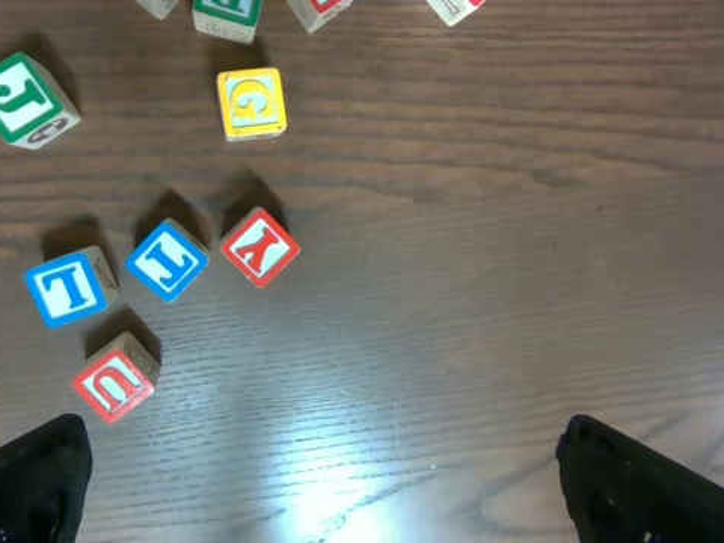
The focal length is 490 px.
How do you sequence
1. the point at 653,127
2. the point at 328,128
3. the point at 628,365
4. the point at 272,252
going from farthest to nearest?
1. the point at 628,365
2. the point at 653,127
3. the point at 328,128
4. the point at 272,252

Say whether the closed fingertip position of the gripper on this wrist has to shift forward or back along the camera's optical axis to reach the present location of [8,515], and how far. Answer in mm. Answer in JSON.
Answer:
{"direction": "back", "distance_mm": 24}

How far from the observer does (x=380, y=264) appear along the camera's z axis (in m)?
0.298

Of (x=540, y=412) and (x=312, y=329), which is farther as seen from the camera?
(x=540, y=412)

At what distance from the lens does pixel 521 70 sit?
301mm

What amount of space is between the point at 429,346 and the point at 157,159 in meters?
0.195

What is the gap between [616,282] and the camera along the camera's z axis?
0.346 m

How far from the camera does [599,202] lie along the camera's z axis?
13.06 inches

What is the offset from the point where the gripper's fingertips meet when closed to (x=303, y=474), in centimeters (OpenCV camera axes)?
(-2.8, 9.5, 21.3)

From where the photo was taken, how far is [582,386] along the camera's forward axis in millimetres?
354

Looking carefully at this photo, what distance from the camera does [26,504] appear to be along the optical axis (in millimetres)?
75

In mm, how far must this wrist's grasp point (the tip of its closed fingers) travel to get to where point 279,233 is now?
164

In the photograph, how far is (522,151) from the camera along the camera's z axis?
31.0cm

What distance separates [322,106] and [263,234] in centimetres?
8.3

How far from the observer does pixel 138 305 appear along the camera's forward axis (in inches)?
10.33

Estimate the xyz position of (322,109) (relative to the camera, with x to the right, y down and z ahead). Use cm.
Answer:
(-2.3, -9.0, 27.2)

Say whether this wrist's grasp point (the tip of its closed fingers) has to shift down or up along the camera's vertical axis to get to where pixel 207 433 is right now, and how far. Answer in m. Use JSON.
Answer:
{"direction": "down", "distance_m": 0.063}

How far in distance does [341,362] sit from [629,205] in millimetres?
217

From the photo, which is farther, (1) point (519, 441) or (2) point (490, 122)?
(1) point (519, 441)

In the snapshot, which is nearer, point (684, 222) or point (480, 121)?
point (480, 121)

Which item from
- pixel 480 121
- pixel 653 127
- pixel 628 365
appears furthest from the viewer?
pixel 628 365

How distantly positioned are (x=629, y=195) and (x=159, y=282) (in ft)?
0.982

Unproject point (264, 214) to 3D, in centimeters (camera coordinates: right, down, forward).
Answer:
(-4.9, -2.8, 24.4)

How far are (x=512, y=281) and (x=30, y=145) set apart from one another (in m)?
0.284

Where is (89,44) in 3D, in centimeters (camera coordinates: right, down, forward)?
(-13.7, -11.5, 23.4)

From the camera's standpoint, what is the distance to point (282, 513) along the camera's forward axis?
1.013 feet

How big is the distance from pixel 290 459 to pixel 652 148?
0.308 metres
